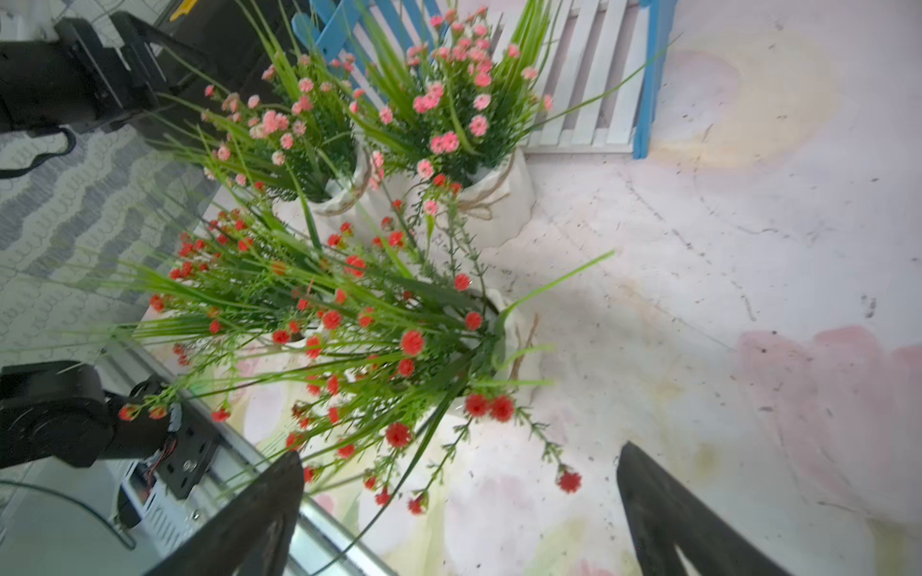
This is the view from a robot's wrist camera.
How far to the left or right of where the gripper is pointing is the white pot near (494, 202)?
Close to 3.0 cm to the right.

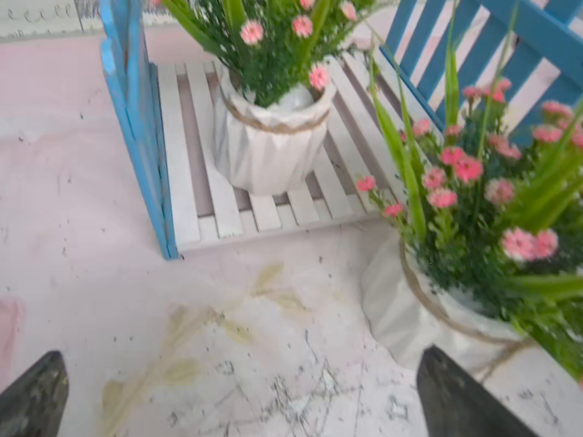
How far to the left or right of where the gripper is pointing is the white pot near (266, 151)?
Close to 1.6 cm to the right.

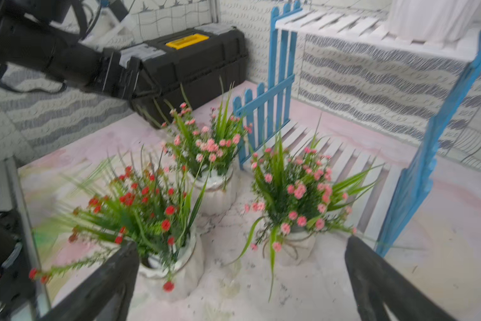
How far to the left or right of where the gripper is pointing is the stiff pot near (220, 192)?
Close to 3.6 cm to the left.

